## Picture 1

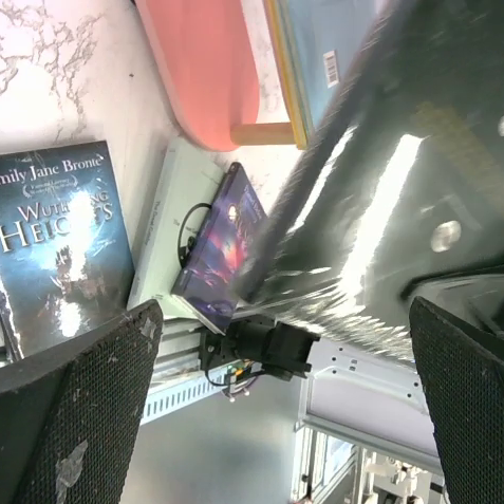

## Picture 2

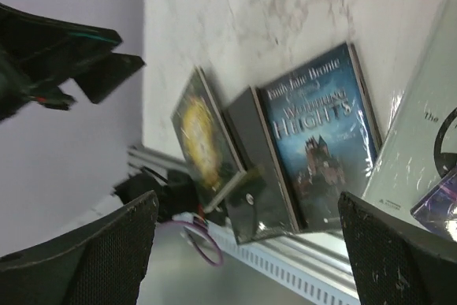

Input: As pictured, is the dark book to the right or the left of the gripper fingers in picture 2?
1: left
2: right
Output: 2
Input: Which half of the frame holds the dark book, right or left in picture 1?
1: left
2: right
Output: 1
